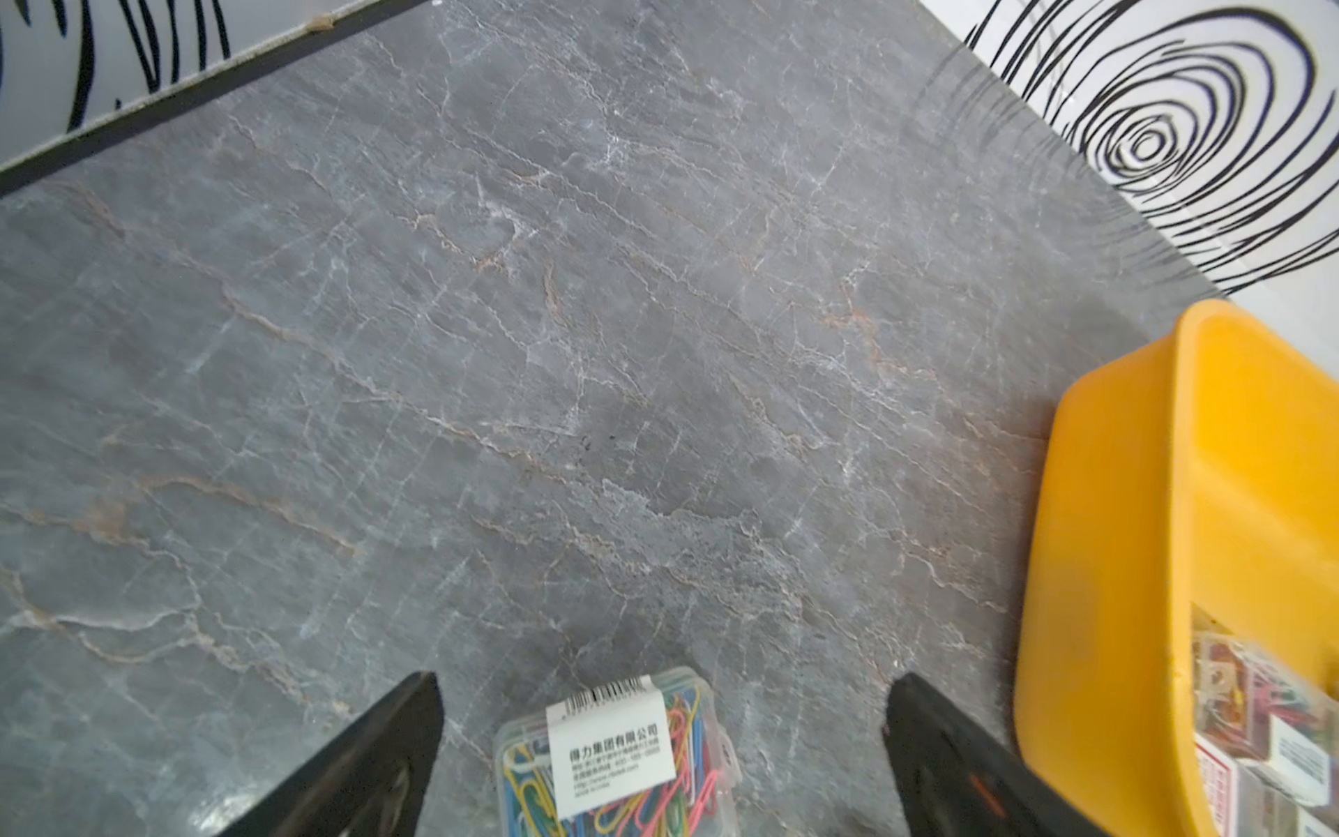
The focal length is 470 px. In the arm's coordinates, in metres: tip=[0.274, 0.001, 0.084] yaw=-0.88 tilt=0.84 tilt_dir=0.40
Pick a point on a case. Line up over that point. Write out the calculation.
Case: pixel (615, 753)
Spot straight below the gripper: (596, 645)
Gap right in the image ≈ 0.003 m
Gap up in the image ≈ -0.027 m
Image right, in the arm's axes = (cos(yaw), sin(yaw)) = (cos(-0.88), sin(-0.88)) = (0.637, -0.771)
Image up, in the arm's axes = (-sin(yaw), cos(yaw)) = (0.771, 0.637)
Move = gap right × image right + gap up × image up = 0.003 × (0.637, -0.771) + (-0.027) × (0.771, 0.637) = (-0.019, -0.020) m
Target = tip + move = (0.274, 0.001) + (-0.019, -0.020) = (0.255, -0.019) m
Length of the move = √((-0.019)² + (-0.020)²) = 0.028 m
Lined up already (within 0.02 m)? 0.028 ≥ 0.02, so no
